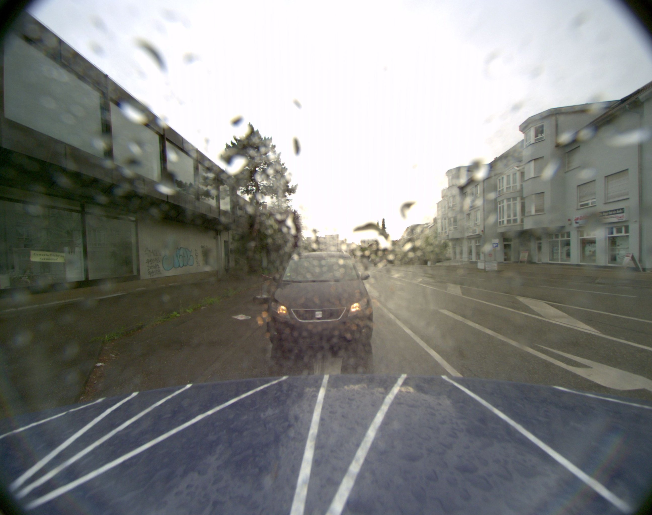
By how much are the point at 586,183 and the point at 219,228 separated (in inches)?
1002

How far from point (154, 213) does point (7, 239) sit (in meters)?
3.97

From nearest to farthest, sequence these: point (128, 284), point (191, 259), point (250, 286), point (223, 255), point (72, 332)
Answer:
point (72, 332), point (128, 284), point (250, 286), point (191, 259), point (223, 255)

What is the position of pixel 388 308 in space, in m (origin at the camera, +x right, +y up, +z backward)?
(1.98, -1.54, -7.36)

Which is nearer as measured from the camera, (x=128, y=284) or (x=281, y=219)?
(x=128, y=284)

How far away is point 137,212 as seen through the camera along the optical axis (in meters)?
9.10

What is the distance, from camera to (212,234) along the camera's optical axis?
16529 mm

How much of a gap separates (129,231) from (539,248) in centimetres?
3077

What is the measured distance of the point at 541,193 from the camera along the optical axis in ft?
59.8

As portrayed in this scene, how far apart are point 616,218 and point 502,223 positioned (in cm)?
822

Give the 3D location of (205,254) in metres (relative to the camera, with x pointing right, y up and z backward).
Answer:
(-8.22, 0.35, -15.51)

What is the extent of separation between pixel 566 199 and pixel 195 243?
1061 inches

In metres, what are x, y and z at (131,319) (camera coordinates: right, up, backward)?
(-5.11, -1.55, -5.97)

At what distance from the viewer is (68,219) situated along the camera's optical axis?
25.0 ft

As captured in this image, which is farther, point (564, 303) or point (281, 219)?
point (281, 219)

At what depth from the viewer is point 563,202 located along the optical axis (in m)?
17.5

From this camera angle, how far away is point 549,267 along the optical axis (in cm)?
1774

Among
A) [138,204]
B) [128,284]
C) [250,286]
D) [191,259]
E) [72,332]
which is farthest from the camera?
[191,259]

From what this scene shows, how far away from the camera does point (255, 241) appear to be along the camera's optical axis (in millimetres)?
20018

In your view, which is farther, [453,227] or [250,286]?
[453,227]

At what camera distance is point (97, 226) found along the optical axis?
998 centimetres

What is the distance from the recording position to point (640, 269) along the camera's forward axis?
12.5 meters

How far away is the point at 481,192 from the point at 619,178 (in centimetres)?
1084
